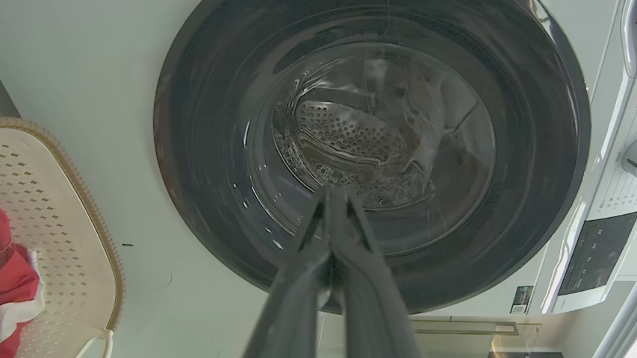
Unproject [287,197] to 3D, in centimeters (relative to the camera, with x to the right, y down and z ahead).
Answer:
(-4.2, 2.6, 50.9)

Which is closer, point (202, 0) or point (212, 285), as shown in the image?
point (202, 0)

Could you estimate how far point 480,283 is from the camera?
0.477 metres

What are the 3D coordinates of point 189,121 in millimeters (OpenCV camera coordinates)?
(-140, -63, 400)

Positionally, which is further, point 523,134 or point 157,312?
point 157,312

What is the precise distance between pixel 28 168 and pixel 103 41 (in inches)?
6.34

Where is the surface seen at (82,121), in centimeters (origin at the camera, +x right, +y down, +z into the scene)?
(-29.2, -7.1, 45.2)

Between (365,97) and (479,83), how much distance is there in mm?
124

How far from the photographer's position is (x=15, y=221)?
0.430 meters

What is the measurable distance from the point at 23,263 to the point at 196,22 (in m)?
0.375

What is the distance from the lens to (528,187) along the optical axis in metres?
0.396

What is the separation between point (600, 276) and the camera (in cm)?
55.3

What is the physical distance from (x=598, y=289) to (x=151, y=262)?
2.373ft

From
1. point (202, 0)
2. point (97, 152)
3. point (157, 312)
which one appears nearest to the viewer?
point (202, 0)

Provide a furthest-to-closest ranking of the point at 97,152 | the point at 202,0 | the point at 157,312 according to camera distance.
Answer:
the point at 157,312 → the point at 97,152 → the point at 202,0

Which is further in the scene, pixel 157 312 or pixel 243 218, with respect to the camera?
pixel 157 312

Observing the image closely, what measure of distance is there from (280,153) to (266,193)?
2.31 inches

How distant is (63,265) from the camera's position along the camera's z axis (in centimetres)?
46.3

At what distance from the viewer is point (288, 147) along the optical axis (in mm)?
470

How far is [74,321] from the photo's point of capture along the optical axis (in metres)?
0.475

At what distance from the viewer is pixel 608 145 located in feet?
1.331

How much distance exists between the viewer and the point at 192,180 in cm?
43.4

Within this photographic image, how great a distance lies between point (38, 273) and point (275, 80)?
1.298 ft
